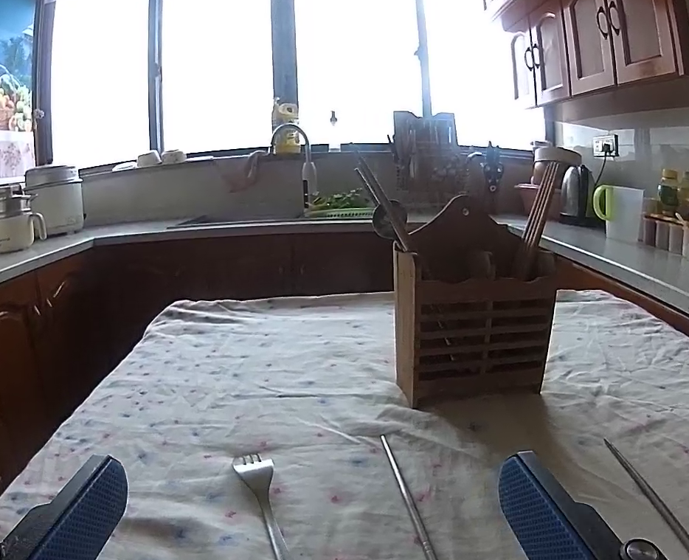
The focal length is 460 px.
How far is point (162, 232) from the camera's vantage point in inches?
56.47

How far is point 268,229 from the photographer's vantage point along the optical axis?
1.431 metres

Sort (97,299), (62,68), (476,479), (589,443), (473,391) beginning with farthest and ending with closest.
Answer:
(62,68), (97,299), (473,391), (589,443), (476,479)

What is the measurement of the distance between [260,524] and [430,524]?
0.346 ft

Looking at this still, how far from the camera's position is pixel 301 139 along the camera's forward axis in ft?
6.223

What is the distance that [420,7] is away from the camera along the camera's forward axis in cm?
196.1

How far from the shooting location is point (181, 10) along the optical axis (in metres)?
1.952

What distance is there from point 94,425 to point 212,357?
0.590 ft

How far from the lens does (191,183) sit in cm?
194.2

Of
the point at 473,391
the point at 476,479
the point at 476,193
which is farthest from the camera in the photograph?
the point at 476,193

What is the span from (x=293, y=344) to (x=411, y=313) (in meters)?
0.210

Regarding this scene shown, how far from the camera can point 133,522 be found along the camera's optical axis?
23.6cm

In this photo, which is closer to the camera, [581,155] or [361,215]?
[361,215]

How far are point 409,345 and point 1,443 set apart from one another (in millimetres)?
1090

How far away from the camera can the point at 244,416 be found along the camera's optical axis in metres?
0.378

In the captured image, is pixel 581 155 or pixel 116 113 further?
pixel 116 113

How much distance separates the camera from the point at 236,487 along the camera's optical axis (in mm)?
283

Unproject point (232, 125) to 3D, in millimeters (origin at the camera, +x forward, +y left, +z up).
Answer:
(2093, 534, 763)

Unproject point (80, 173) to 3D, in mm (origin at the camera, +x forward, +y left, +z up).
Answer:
(2010, 1329, 582)

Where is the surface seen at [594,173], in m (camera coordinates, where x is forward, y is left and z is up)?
(1.713, -1.078, 0.479)

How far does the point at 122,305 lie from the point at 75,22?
1730 mm

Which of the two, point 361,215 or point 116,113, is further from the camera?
point 116,113

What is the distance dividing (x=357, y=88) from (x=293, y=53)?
0.354 meters
